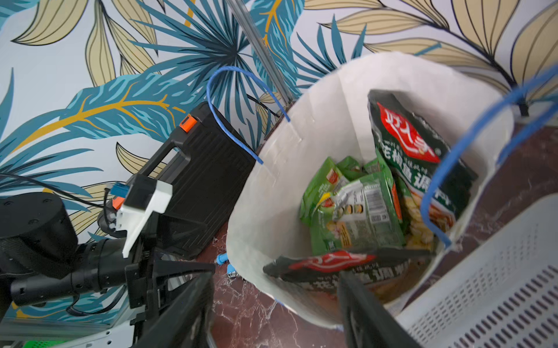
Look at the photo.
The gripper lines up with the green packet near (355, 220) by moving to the right.
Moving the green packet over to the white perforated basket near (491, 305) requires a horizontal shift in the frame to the right.
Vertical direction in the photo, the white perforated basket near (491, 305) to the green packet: up.
